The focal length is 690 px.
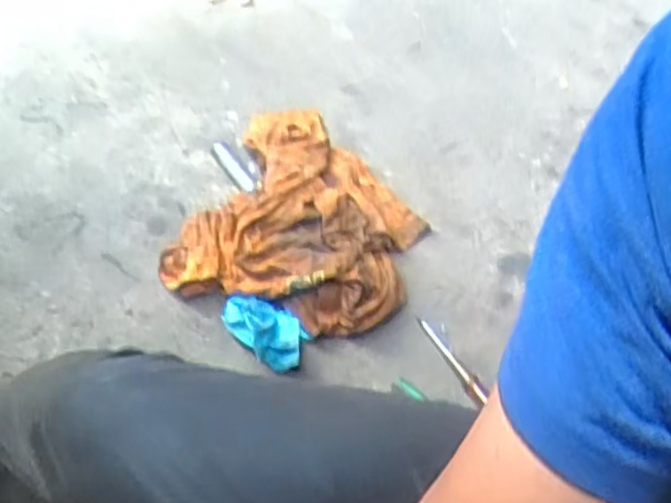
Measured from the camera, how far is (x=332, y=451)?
40.2 centimetres

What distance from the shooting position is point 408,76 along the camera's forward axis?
1160mm

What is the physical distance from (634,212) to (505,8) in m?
1.054

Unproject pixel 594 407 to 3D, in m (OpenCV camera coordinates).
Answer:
(0.090, 0.055, 0.247)

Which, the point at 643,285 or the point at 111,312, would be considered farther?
the point at 111,312

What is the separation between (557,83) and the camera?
3.824 ft

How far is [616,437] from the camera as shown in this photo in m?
0.245

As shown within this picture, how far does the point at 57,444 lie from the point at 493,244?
2.295 feet

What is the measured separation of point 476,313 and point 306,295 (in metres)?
0.232

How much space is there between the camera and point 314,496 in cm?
38.1

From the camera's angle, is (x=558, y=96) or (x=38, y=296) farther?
(x=558, y=96)

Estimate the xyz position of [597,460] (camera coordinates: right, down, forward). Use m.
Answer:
(0.092, 0.074, 0.248)

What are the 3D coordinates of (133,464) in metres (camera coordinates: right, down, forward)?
(-0.109, 0.115, 0.370)

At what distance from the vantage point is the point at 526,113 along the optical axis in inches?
44.05

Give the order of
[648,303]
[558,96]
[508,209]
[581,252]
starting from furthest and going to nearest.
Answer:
[558,96] → [508,209] → [581,252] → [648,303]

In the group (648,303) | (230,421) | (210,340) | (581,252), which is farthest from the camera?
(210,340)

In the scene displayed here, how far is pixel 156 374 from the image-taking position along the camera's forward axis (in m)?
0.408

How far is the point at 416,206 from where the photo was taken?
0.986 meters

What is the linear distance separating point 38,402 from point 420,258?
0.613 metres

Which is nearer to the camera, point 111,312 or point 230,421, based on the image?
point 230,421

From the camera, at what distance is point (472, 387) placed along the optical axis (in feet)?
2.754

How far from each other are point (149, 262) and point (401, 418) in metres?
0.561

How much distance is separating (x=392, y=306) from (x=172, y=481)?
0.531m
